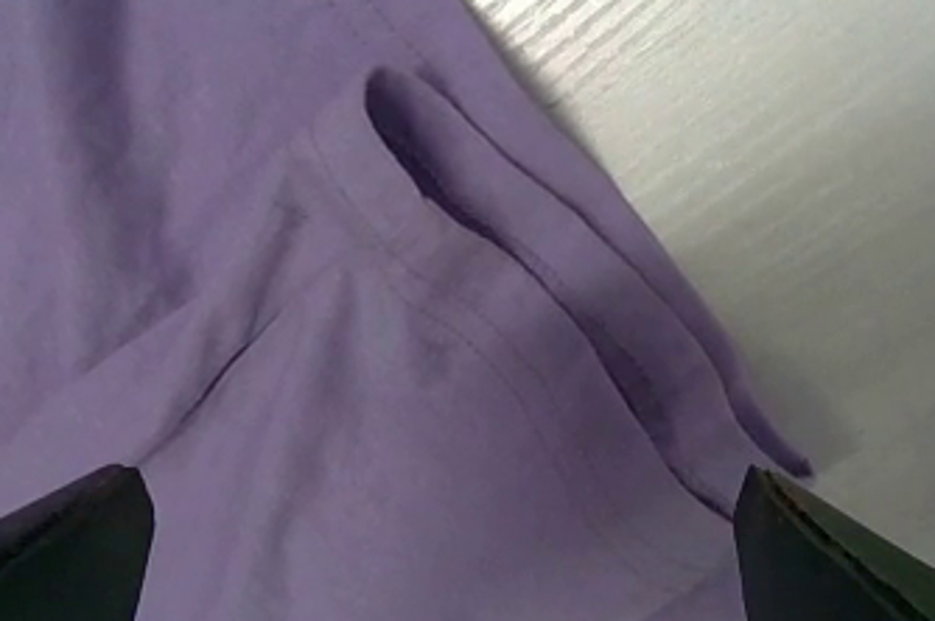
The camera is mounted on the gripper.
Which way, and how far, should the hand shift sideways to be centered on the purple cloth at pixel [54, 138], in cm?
Left by 8.8 cm
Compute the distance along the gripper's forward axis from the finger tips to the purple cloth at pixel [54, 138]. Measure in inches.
4.1 in
